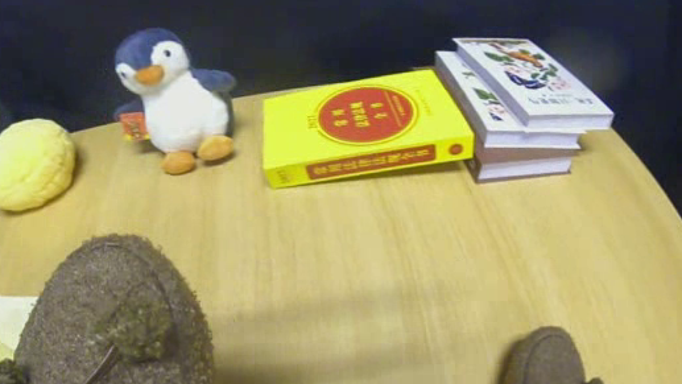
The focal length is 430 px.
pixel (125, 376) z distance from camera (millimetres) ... 98
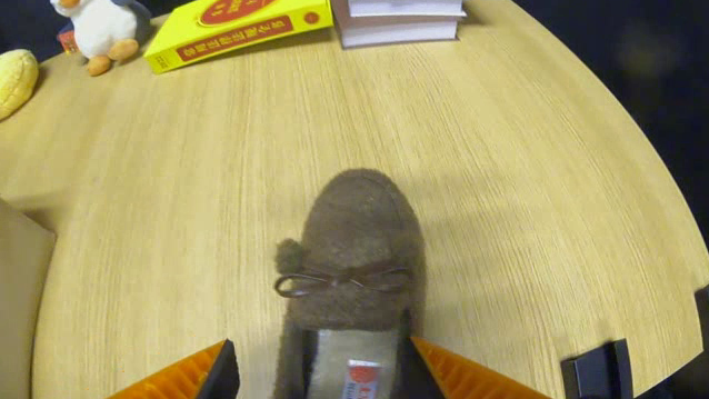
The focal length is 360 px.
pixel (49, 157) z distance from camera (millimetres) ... 360
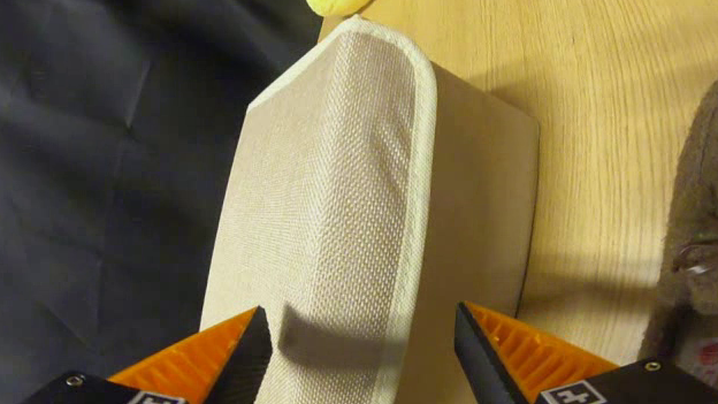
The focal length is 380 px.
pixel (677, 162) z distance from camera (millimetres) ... 166
